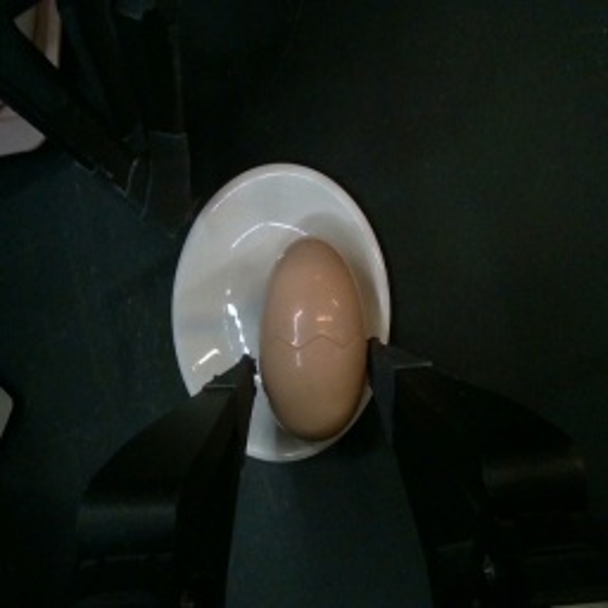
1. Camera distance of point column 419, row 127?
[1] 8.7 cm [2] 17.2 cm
[2]
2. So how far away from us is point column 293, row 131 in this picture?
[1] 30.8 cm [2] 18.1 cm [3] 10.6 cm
[2]
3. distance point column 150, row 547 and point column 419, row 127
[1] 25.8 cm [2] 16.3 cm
[2]
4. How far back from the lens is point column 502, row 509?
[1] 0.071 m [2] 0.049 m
[1]
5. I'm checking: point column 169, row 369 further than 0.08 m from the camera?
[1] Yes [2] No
[1]
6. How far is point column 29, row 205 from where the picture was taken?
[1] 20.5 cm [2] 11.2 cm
[1]
